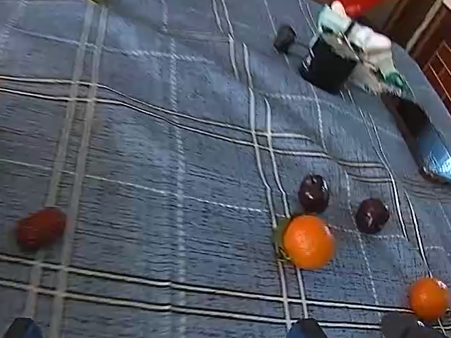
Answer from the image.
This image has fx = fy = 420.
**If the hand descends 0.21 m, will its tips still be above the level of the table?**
No.

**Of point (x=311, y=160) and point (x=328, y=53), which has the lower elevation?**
Point (x=311, y=160).

